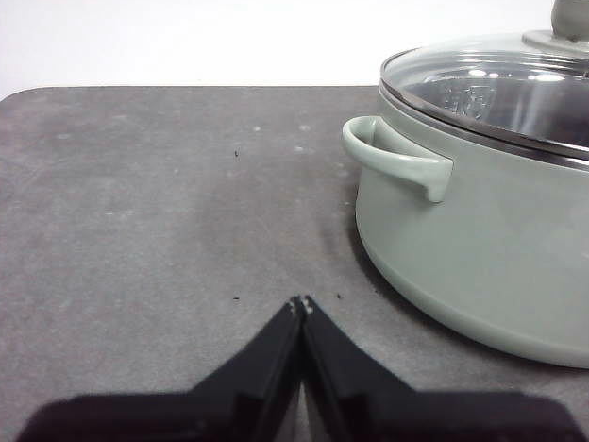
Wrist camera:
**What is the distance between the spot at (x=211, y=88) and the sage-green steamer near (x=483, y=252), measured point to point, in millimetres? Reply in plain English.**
Roughly 606 mm.

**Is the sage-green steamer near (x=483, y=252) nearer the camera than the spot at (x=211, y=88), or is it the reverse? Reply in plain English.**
The nearer one is the sage-green steamer near (x=483, y=252).

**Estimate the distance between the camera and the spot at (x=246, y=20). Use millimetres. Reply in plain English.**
Looks like 695 mm.

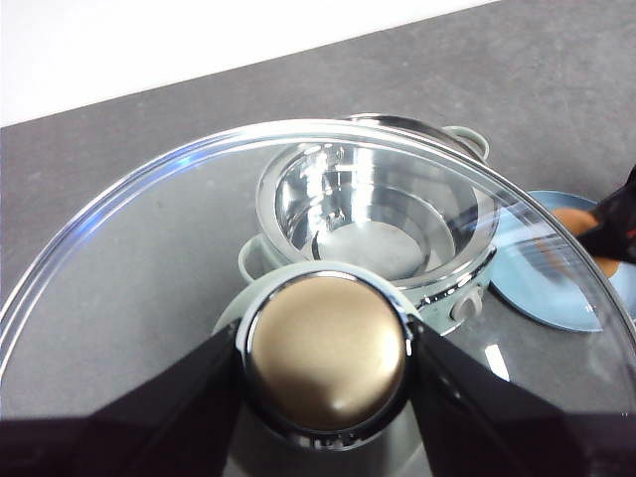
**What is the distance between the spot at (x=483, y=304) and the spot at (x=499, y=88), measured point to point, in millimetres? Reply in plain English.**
Roughly 434 mm.

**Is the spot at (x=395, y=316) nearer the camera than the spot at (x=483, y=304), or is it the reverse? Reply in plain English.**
The nearer one is the spot at (x=395, y=316).

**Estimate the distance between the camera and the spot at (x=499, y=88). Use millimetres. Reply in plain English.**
Looks like 767 mm.

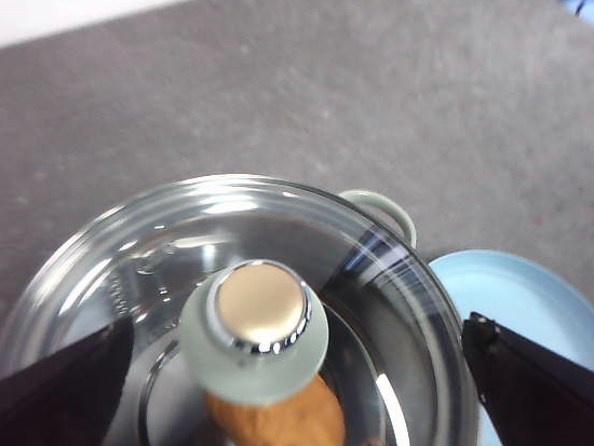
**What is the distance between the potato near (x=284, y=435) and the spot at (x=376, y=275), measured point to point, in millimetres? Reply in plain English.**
Roughly 116 mm.

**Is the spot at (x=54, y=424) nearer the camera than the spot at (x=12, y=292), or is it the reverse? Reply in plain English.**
The nearer one is the spot at (x=54, y=424).

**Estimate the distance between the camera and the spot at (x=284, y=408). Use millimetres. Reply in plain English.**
Looks like 274 mm.

